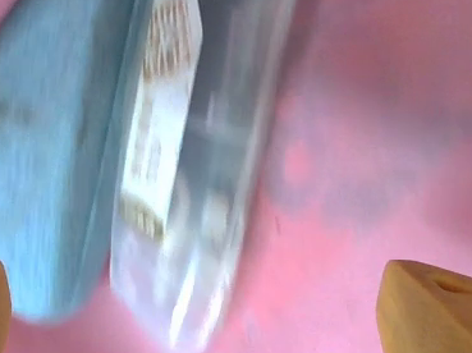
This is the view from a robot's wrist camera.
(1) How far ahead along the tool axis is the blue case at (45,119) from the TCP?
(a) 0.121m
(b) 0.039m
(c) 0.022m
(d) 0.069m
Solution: d
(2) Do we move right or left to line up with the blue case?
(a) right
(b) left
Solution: b
